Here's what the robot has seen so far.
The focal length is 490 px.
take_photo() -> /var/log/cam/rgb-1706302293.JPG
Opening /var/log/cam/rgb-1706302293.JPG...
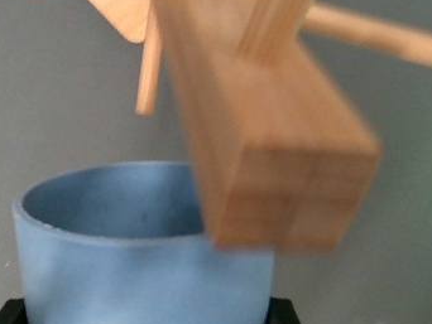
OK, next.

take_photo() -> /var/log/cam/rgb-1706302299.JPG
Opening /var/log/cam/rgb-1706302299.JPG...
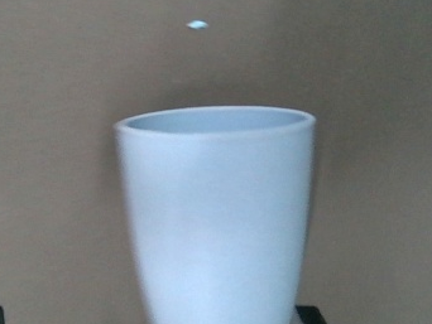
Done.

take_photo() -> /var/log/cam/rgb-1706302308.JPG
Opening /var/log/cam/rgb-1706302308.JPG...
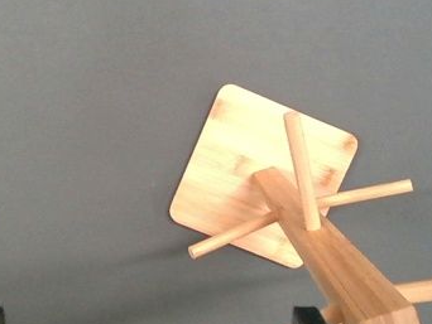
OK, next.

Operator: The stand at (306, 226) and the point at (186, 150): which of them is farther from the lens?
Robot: The point at (186, 150)
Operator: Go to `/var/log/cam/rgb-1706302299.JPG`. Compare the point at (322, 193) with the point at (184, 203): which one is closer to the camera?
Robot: The point at (184, 203)
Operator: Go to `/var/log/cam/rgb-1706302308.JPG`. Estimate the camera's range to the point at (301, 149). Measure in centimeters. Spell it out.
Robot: Thirty centimetres
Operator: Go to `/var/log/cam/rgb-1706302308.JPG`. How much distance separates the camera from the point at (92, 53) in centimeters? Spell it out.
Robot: Fifty-one centimetres
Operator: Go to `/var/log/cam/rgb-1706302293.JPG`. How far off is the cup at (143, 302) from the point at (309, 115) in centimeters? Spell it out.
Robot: Six centimetres
